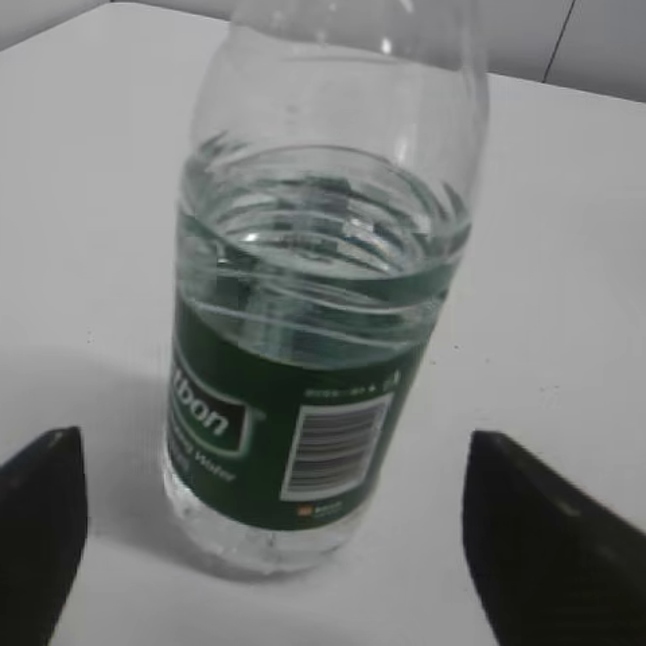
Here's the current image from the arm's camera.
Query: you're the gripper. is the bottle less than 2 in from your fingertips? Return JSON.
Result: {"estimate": true}
